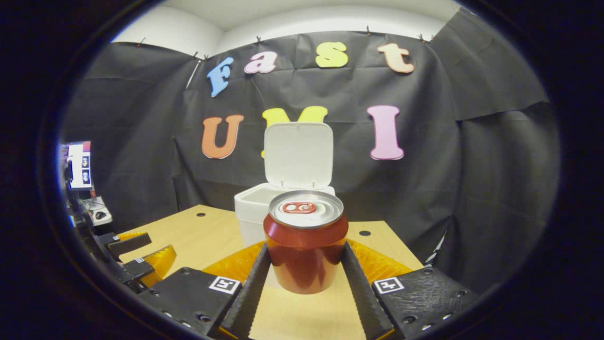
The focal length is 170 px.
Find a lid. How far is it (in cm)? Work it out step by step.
Position in the image: (297, 140)
Edge pixels: (264, 155), (332, 155)
Size in pixels = 332 - 264 = 68 px
Real size ≈ 19.0 cm
Depth = focal length × real size / size in pixels = 170 × 19.0 / 68 = 47.5 cm
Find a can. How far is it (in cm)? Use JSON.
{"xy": [306, 226], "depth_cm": 9.7}
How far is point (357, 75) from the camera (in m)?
0.769
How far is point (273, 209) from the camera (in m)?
0.114
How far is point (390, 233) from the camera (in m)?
0.655
